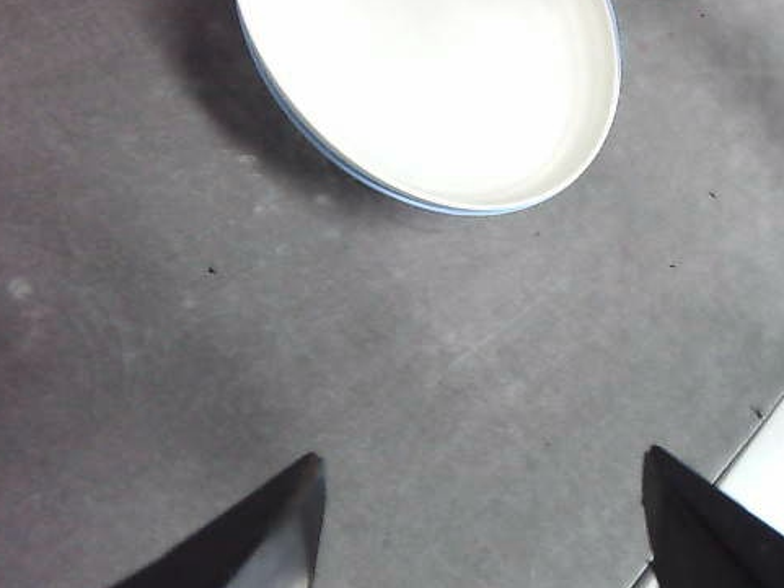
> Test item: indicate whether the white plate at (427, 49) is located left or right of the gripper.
left
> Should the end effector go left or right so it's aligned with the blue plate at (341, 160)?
left
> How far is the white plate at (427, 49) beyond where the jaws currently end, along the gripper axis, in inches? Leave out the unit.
13.4
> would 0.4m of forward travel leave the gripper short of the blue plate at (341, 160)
Nope
